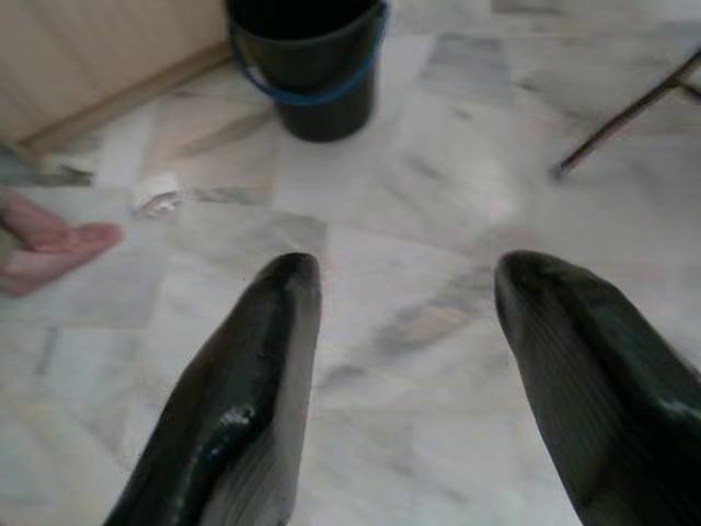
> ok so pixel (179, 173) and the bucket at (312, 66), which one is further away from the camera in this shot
pixel (179, 173)
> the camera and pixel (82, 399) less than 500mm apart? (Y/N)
N
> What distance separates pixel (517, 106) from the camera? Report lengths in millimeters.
954mm
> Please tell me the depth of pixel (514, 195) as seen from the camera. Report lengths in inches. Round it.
34in
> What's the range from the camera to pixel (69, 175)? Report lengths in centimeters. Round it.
102cm
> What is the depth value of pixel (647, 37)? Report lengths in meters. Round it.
0.99m
